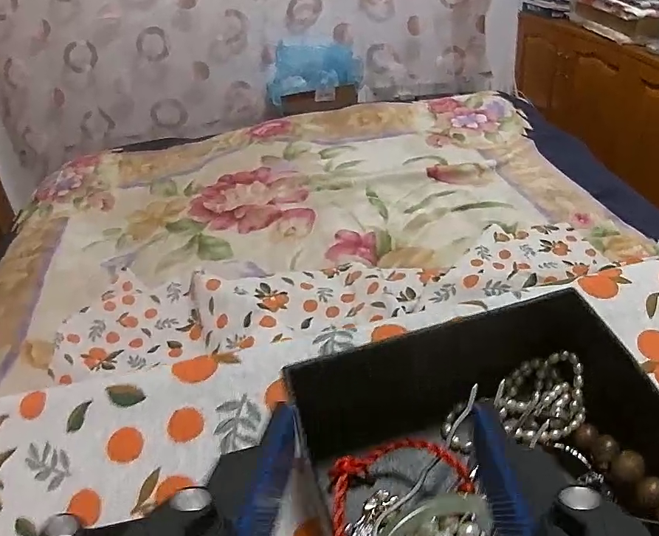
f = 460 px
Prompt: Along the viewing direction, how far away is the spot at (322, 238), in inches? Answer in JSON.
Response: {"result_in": 32.0}

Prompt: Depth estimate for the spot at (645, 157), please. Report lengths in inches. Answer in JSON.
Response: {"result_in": 50.3}

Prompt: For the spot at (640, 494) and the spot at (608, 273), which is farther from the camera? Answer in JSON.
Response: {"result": "spot at (608, 273)"}

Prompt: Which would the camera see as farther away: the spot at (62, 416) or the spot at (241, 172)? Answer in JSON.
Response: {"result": "spot at (241, 172)"}

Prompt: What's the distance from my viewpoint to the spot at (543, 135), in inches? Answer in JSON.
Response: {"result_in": 43.7}

